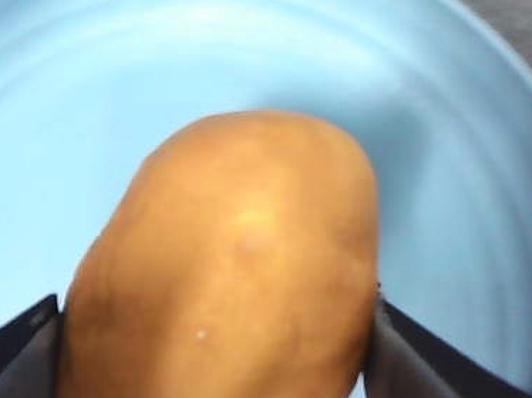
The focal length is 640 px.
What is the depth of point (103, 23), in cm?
17.2
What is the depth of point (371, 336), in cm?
11.8
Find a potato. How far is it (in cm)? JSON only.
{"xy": [224, 290], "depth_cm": 9.8}
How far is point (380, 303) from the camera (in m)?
0.125
